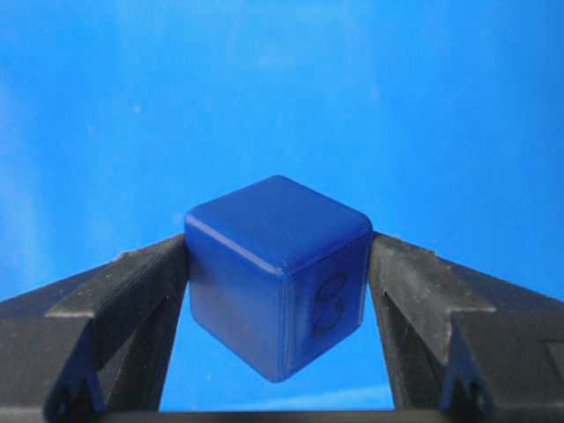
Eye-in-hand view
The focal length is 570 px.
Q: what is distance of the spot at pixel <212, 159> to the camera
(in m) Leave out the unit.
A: 0.377
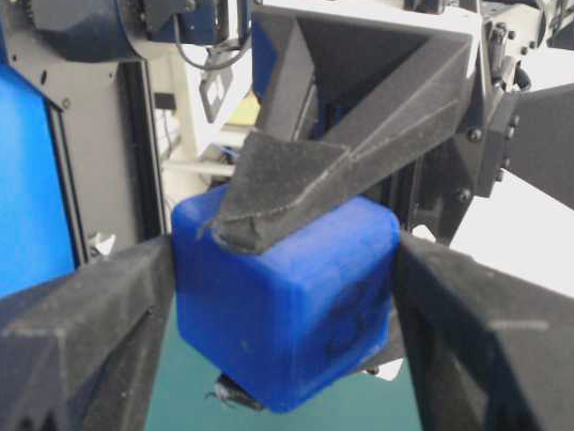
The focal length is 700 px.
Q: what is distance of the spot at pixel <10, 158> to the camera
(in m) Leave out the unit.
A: 0.536
